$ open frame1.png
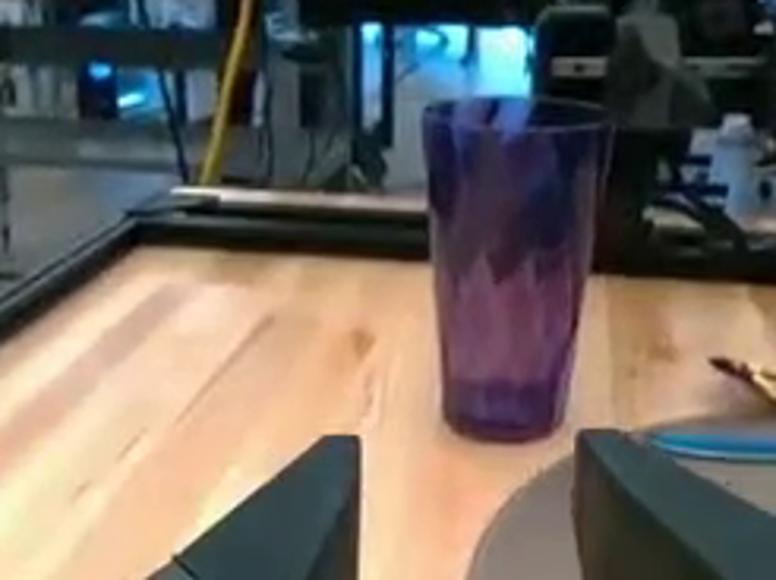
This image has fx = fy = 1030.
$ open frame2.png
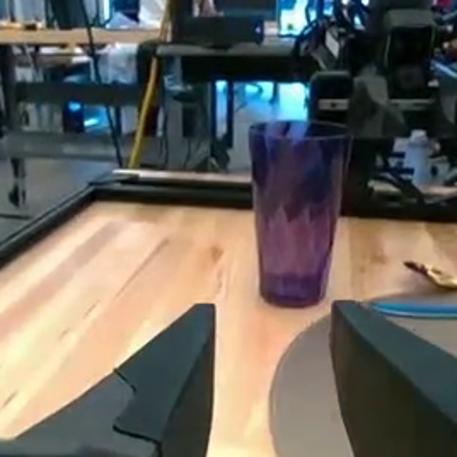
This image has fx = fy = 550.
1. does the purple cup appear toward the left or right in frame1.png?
Right.
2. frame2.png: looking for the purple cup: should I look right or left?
Right.
